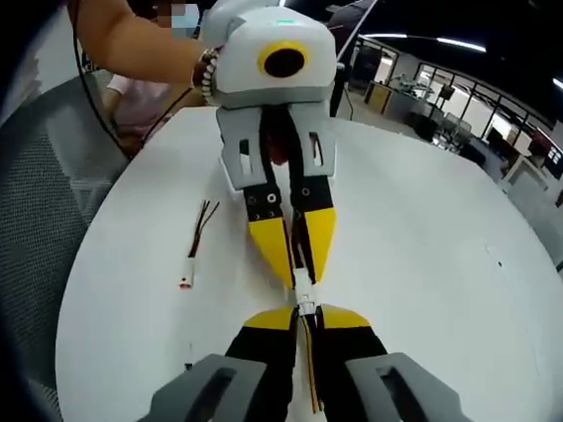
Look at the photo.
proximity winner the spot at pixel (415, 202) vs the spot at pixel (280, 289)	The spot at pixel (280, 289).
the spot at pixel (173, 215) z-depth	200 mm.
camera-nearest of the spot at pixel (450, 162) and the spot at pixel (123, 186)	The spot at pixel (123, 186).
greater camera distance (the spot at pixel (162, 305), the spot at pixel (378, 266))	The spot at pixel (378, 266).
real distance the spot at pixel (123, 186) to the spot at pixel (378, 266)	321 mm.
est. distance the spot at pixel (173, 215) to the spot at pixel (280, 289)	132 mm.
